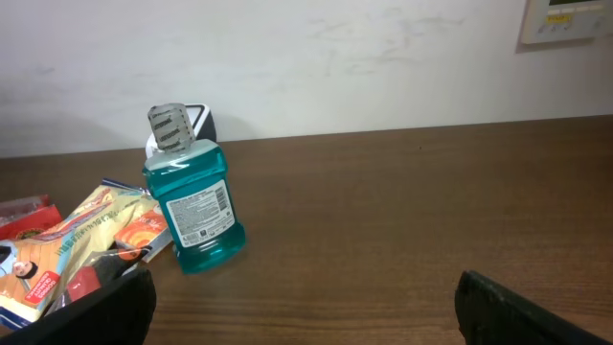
Q: If this photo were mirrored top-to-bottom, would the yellow wipes pack appear on the left or right of the bottle at pixel (x=184, y=172)?
A) left
B) right
A: A) left
Q: To slide the yellow wipes pack toward the bottle at pixel (x=184, y=172), which way do I push it, right or left, from the camera's view?
A) left
B) right
A: B) right
Q: If the photo were flipped upside down, which of the bottle at pixel (x=184, y=172) or the yellow wipes pack would end up nearer the bottom edge?
A) the yellow wipes pack
B) the bottle
A: B) the bottle
Q: Sorting by position in the frame with the highest in the image listed first, which of the bottle at pixel (x=184, y=172) or the yellow wipes pack comes first?
A) the yellow wipes pack
B) the bottle
A: B) the bottle
